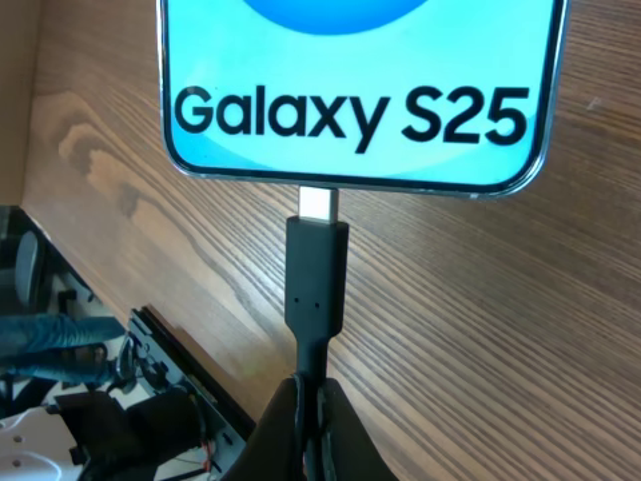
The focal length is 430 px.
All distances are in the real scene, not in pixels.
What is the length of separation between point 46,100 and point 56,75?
52mm

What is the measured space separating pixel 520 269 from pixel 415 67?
0.758 ft

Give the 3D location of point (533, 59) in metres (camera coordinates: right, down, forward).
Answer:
(0.032, -0.027, 0.066)

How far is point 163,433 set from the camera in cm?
39.1

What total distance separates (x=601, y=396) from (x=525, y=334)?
0.05 meters

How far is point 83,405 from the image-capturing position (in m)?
0.35

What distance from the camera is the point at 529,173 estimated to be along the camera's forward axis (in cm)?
6.9

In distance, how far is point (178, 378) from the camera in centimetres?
45.0

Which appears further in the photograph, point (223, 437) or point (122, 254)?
point (122, 254)

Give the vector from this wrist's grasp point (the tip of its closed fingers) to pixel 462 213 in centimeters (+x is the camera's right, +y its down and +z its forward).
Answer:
(9.6, -5.3, 19.3)

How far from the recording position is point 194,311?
471 mm

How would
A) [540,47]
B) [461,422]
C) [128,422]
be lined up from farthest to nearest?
[128,422] → [461,422] → [540,47]

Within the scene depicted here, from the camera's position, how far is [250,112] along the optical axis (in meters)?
0.08

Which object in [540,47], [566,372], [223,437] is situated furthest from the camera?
[223,437]

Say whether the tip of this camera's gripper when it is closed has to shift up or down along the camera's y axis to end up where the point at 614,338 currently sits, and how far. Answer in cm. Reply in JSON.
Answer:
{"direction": "down", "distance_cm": 2.0}

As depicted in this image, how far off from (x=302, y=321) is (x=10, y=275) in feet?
8.38

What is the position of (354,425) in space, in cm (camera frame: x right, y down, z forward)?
(0.6, 3.0, 7.1)

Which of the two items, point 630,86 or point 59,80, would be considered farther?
point 59,80

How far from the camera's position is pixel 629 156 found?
0.763ft

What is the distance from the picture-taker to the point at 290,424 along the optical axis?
71mm

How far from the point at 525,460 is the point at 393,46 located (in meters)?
0.29

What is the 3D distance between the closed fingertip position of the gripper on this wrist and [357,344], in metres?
0.26

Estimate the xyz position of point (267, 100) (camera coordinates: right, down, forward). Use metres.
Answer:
(-0.010, -0.026, 0.080)

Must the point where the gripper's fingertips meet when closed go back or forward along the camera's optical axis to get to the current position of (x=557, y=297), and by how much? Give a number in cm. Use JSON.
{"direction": "forward", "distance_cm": 16.4}

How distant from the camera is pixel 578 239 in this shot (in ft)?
0.82

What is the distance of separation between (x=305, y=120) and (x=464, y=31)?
0.03 meters

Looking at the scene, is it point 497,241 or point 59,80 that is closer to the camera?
point 497,241
